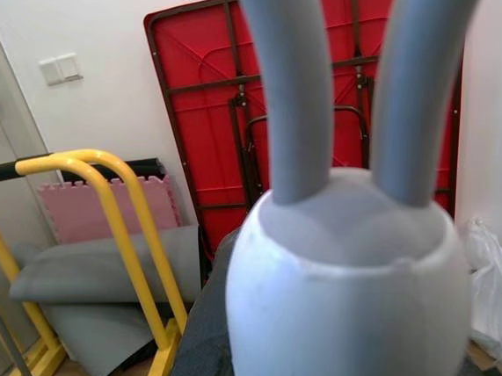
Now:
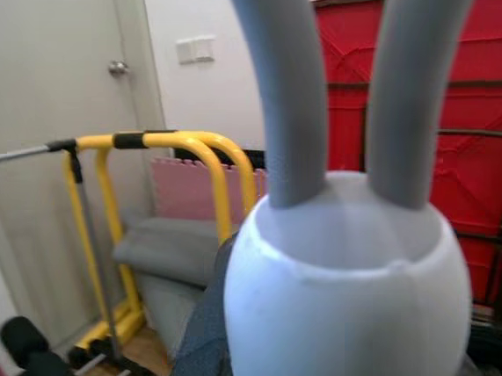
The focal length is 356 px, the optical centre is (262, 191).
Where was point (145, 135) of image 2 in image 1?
[17, 163]
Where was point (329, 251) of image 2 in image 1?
moved
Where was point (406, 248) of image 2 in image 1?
on the gripper
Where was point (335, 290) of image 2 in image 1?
moved
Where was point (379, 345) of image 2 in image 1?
on the gripper
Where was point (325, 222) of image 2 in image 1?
moved
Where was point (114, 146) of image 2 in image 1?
out of view
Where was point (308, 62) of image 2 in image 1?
on the gripper
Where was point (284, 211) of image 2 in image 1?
moved
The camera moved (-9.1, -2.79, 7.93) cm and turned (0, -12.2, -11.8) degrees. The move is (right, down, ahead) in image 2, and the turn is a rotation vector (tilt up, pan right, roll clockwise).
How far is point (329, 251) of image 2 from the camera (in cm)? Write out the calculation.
Match in image 1: it moved, so can't triangulate
Depth by eye ~ 5.7 cm
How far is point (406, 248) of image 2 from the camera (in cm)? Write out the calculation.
Match in image 1: it moves with the camera, so can't triangulate
Depth by eye ~ 5.8 cm
